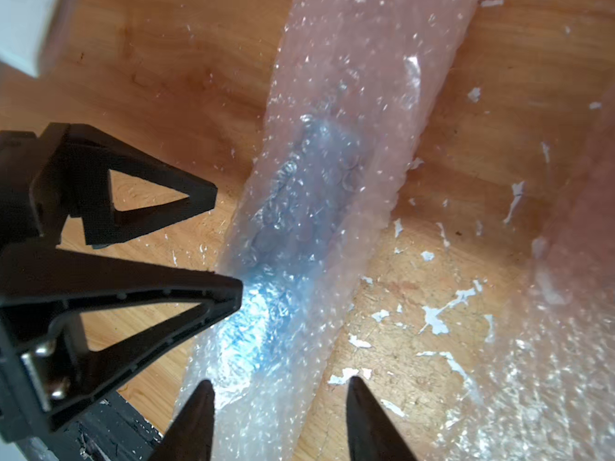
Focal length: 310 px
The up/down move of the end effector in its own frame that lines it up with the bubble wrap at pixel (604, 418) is 2 in down.
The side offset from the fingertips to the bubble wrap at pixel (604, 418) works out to 6 in right.
